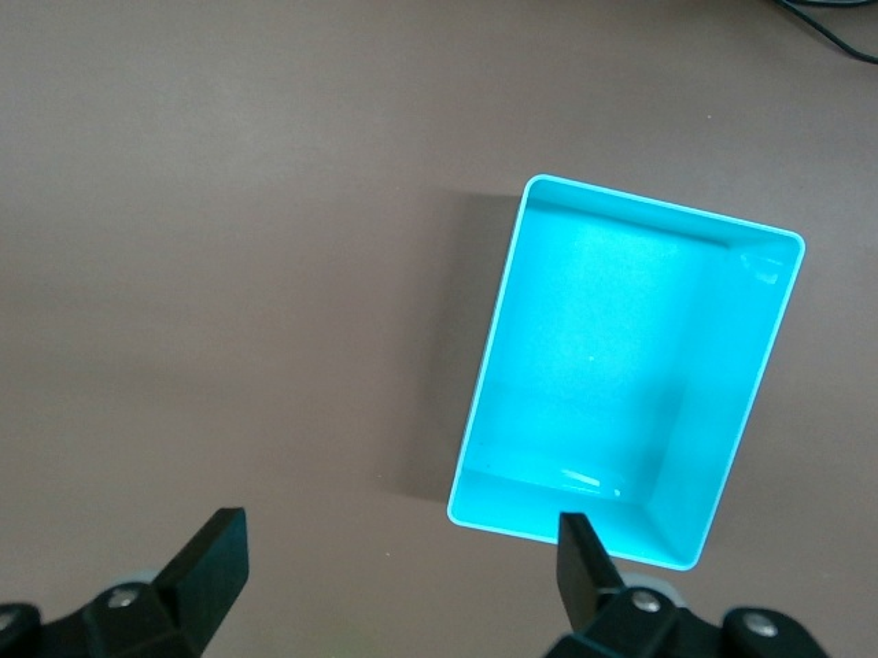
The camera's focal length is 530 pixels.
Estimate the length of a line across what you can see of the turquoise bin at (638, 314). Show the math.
Real size ≈ 25.0 cm
Opposite edges: (487, 345), (750, 408)
Apparent size = √((750 - 487)² + (408 - 345)²) = 270 px
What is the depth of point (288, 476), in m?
0.595
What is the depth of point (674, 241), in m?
0.538
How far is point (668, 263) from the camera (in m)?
0.543
